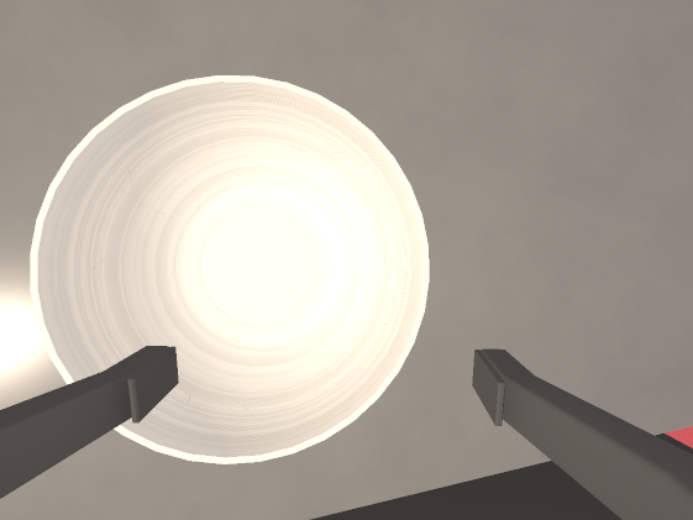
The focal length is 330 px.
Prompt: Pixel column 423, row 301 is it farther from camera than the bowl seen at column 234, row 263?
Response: No

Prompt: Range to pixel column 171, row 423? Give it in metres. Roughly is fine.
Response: ~0.16 m

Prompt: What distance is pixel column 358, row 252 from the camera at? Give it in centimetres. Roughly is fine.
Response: ~20 cm

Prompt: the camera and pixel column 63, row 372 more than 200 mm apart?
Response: No

